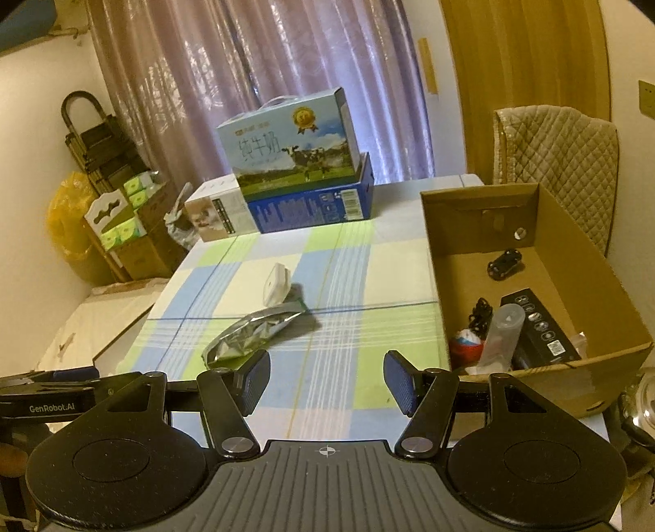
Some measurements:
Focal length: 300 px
Question: Please identify which of the red-and-white ball at pixel x=464, y=341 and the black carton at pixel x=540, y=327 is nearest the camera.
A: the black carton B: the red-and-white ball
Answer: A

Question: Which is farther out, the black toy car at pixel x=504, y=264 or the translucent tube at pixel x=501, y=331?
A: the translucent tube B: the black toy car
Answer: B

Question: How far does the spot at x=140, y=247 lie from the point of view of this shot?
A: 125.0 centimetres B: 71.6 centimetres C: 41.0 centimetres D: 218.2 centimetres
Answer: A

Question: Identify whichever of the spot at x=412, y=159 and the open cardboard box at pixel x=544, y=376 lies farther from the camera.
A: the spot at x=412, y=159 B: the open cardboard box at pixel x=544, y=376
Answer: A

Question: distance camera the spot at x=292, y=377
A: 19.0 centimetres B: 42.1 centimetres C: 28.3 centimetres
Answer: B

Question: Depth of the spot at x=355, y=471 from the viewer?
A: 2.4 centimetres B: 5.0 centimetres
Answer: B

Question: Looking at this photo, what's the depth of the spot at x=135, y=219?
A: 201.7 centimetres B: 352.0 centimetres C: 115.6 centimetres
Answer: C

Question: Find the depth of the spot at x=258, y=59.
A: 127.1 centimetres B: 199.8 centimetres C: 314.1 centimetres
Answer: A

